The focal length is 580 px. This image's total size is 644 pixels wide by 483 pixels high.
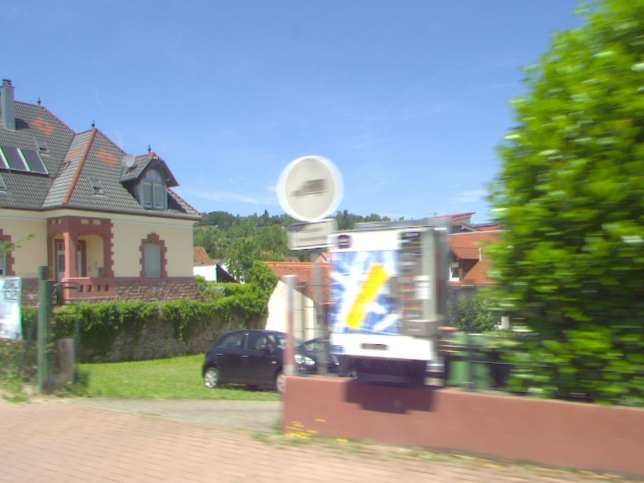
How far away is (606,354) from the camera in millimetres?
4022

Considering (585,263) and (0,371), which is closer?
(585,263)

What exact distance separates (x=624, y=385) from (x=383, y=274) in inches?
77.1

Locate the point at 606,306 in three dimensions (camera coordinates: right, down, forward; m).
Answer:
(2.05, 0.45, 4.05)

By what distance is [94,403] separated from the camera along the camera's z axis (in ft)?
24.3

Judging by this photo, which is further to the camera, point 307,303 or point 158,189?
point 158,189

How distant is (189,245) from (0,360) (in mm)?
29947

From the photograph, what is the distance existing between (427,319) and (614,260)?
4.63 ft

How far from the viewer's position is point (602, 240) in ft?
13.4

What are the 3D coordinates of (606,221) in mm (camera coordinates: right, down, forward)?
(2055, -138, 4117)

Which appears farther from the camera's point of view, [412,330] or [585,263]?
[412,330]

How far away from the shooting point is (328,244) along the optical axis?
5.56 metres

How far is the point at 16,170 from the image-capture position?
3414cm

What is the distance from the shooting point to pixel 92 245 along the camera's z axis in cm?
3535

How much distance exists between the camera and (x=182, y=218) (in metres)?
37.8

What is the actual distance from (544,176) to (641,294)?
3.86ft

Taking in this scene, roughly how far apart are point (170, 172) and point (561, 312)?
3507cm

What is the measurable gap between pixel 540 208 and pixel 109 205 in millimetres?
32582

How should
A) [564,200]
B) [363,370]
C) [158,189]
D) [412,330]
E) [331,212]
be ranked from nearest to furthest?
1. [564,200]
2. [412,330]
3. [363,370]
4. [331,212]
5. [158,189]

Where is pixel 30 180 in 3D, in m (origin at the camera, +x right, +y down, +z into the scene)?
(-16.49, -3.25, 34.15)

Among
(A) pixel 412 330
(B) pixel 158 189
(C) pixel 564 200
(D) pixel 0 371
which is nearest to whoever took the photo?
(C) pixel 564 200

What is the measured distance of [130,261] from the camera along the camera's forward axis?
35165 mm

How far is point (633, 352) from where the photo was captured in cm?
397
